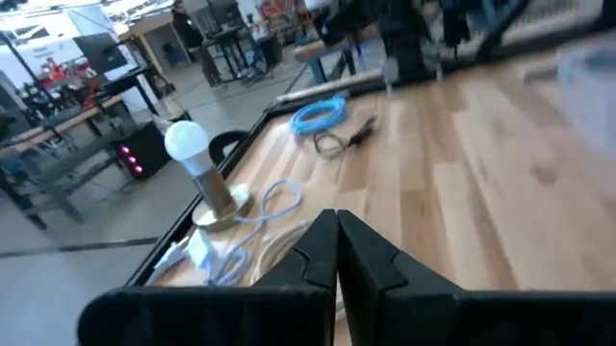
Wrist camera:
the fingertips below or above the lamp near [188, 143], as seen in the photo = Below.
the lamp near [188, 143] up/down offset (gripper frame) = Down 4.8 centimetres.
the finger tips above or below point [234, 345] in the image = Above.
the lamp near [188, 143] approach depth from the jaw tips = 31.5 centimetres.
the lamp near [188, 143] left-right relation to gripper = Left.
